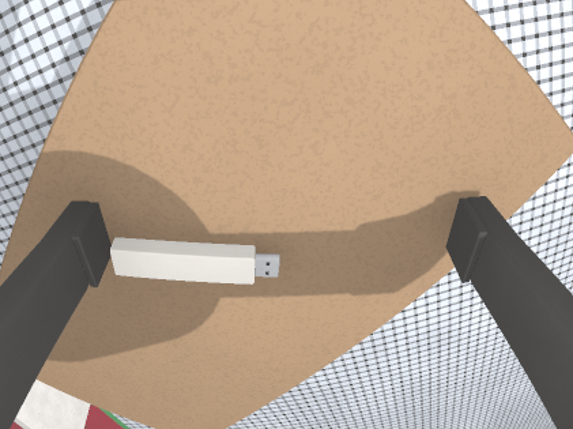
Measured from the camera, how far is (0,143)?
180 mm

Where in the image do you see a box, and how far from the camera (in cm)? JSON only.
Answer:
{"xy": [274, 143], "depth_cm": 10.1}

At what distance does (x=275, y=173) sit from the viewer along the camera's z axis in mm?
106

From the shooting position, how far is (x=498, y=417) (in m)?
0.406

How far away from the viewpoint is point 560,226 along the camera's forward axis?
232mm

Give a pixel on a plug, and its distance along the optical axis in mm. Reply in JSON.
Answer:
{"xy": [191, 260], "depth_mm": 115}

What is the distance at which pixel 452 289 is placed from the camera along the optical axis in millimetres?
257

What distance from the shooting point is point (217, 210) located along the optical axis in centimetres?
11.2

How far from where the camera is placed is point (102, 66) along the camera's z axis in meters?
0.087
